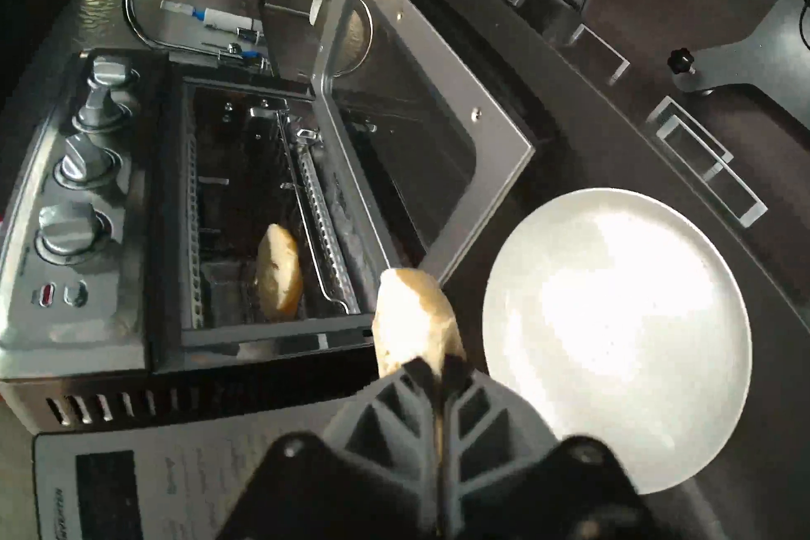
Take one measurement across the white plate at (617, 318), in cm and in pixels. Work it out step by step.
Actual size: about 17.6 cm
Edge pixels: (503, 246), (741, 409)
Size in the image = sqrt((741 - 503)^2 + (409 - 246)^2) = 288 px
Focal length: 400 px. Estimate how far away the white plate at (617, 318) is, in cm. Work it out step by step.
Distance = focal length * actual size / size in the image = 400 * 17.6 / 288 = 24.4 cm
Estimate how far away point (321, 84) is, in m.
0.488
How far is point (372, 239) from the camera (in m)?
0.363
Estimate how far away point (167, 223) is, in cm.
29.3
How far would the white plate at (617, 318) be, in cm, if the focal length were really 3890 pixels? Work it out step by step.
Distance = focal length * actual size / size in the image = 3890 * 17.6 / 288 = 237.7 cm
